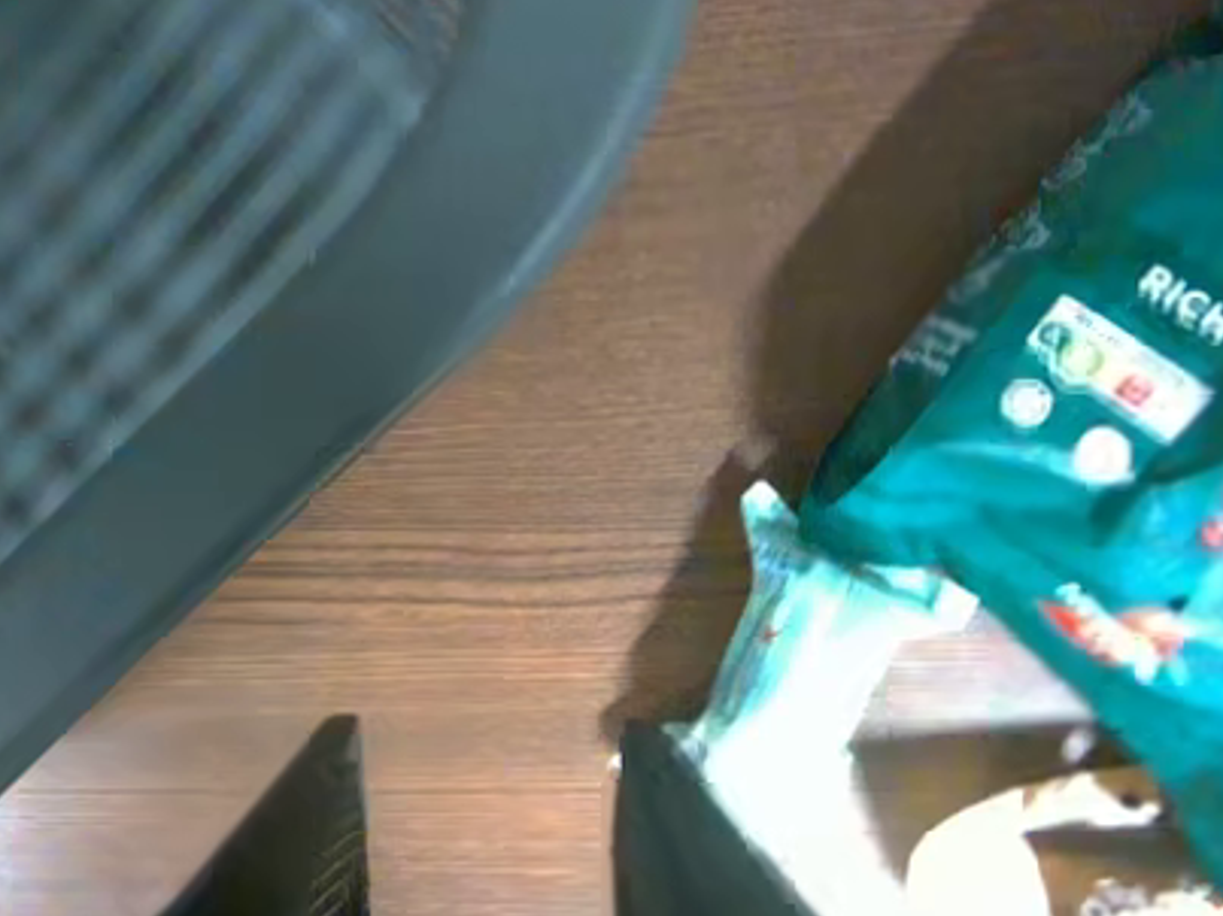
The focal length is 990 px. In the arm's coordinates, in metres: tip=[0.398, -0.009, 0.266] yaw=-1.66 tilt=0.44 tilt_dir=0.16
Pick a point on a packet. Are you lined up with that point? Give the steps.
Packet: pixel (1154, 450)
Going straight down, the gripper lands at: (582, 494)
Offset right in the picture ≈ 0.164 m
Offset up in the picture ≈ 0.022 m
Picture right, in the arm's axes = (cos(yaw), sin(yaw)) = (cos(-1.66), sin(-1.66)) = (-0.089, -0.996)
Picture up, in the arm's axes = (-sin(yaw), cos(yaw)) = (0.996, -0.089)
Move = offset right * picture right + offset up * picture up = 0.164 * (-0.089, -0.996) + 0.022 * (0.996, -0.089) = (0.007, -0.165) m
New position = tip + move = (0.398, -0.009) + (0.007, -0.165) = (0.405, -0.174) m
Length of the move = sqrt(0.007^2 + (-0.165)^2) = 0.165 m
Lined up (within 0.02 m)? 0.165 >= 0.02, so no
